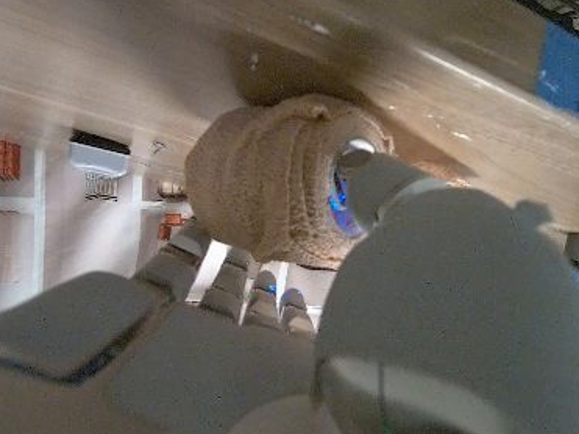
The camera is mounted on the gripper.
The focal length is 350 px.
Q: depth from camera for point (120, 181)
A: 76.0 centimeters.
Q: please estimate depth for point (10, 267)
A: 71.3 centimeters.
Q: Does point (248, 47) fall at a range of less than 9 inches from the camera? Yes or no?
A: Yes.
